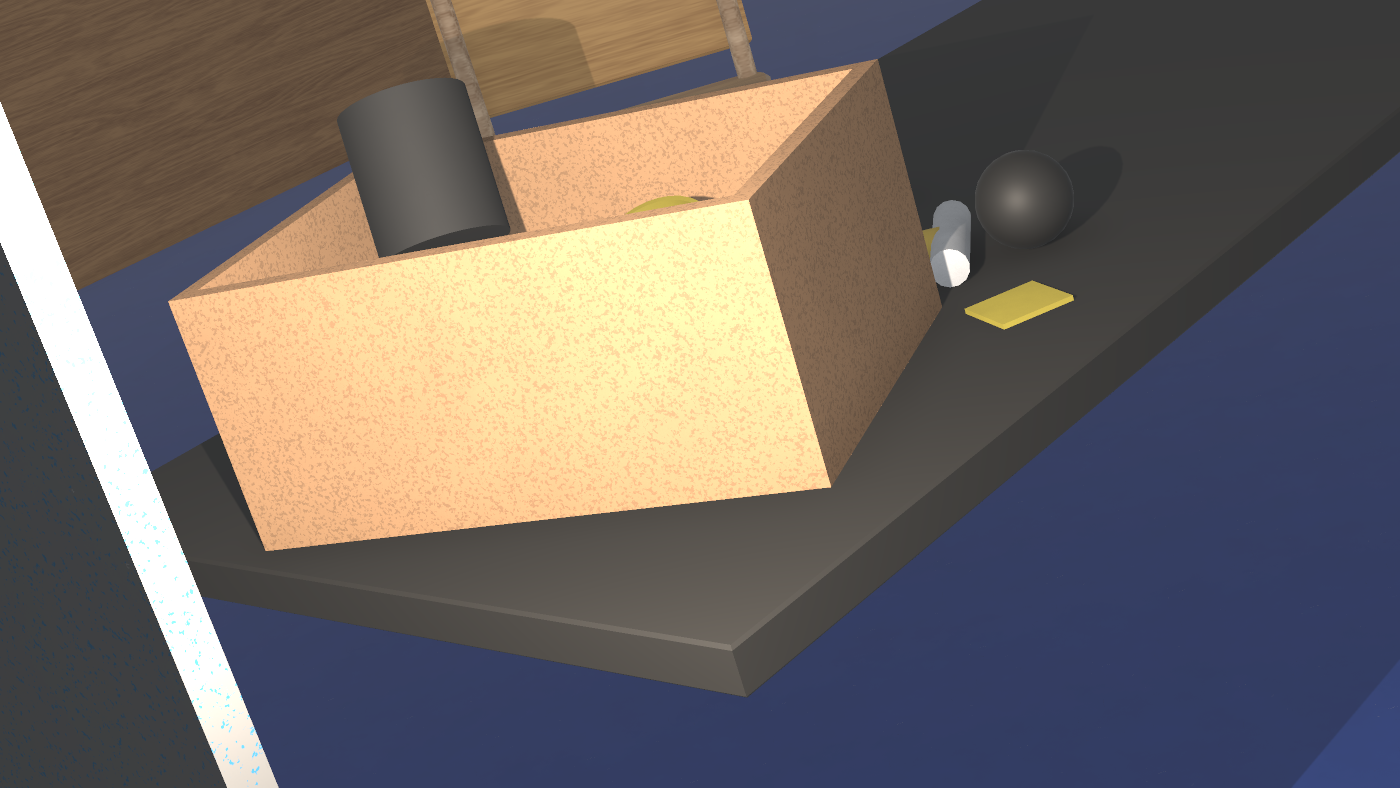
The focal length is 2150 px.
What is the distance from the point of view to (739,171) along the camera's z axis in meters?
1.397

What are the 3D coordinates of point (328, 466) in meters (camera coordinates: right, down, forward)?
(-0.224, 0.044, 1.296)

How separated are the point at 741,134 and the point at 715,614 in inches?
16.35

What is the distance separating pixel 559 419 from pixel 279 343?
179mm

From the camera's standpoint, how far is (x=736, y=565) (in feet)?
3.689

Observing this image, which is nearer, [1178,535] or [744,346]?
[744,346]

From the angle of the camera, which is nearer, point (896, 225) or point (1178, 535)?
point (896, 225)

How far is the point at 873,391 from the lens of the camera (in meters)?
1.265

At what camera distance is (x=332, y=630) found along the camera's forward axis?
281.0 cm

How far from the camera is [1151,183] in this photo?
4.985ft

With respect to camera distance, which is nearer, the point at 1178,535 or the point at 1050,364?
the point at 1050,364

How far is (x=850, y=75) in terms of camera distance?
52.22 inches

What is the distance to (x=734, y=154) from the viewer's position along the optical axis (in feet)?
4.571

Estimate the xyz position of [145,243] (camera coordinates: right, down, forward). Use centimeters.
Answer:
(-135.5, -36.8, 525.6)

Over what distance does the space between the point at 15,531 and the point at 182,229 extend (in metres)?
4.615

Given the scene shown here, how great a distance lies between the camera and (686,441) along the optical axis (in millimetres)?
1203

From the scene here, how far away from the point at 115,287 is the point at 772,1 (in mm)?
2056
